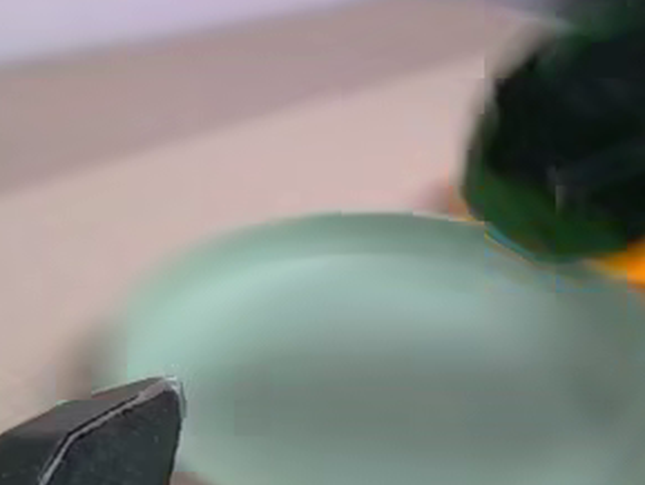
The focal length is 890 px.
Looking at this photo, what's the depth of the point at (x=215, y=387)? It's 29.4 cm away.
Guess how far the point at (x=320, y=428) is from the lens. Maybe 27.9 cm.
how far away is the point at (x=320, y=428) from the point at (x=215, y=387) They're about 3.9 cm apart.
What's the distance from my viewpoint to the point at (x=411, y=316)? Close to 34.4 cm.
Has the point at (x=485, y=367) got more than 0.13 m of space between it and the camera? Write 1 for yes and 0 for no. 1
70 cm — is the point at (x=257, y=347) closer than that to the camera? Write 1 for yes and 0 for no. 1
